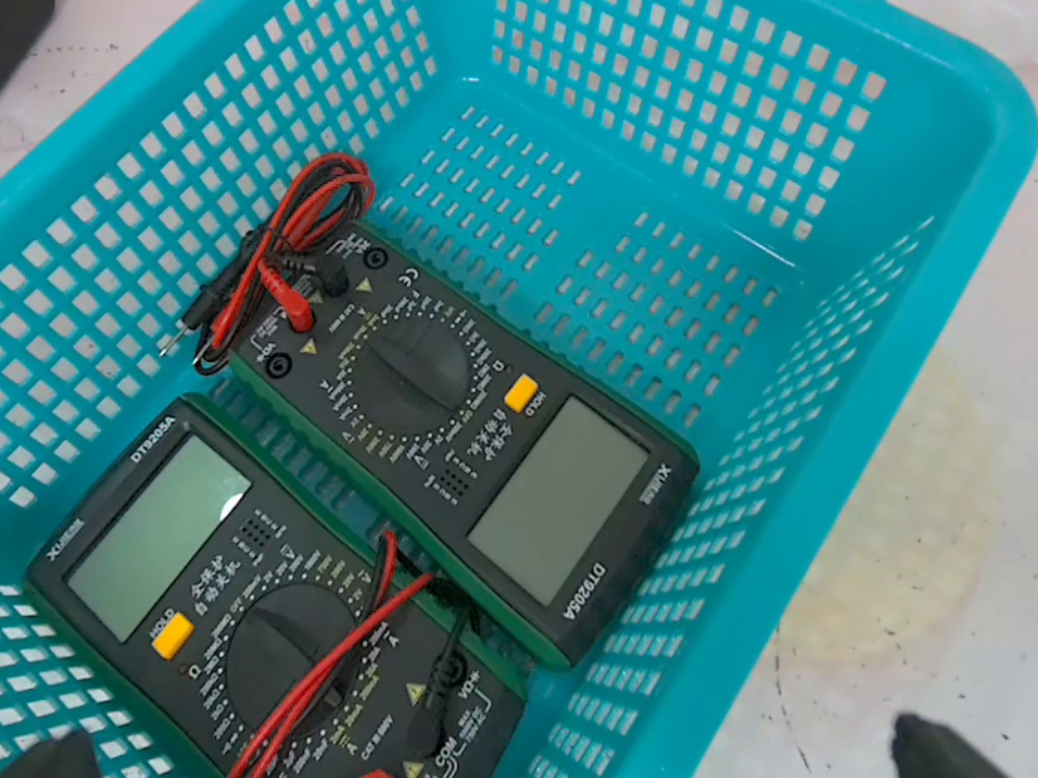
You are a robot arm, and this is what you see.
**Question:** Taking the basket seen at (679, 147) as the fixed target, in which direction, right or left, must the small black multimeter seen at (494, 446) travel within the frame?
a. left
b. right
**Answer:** b

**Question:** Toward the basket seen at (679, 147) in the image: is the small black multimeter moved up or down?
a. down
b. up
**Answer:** b

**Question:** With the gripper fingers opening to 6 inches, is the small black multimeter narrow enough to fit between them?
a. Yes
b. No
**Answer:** a

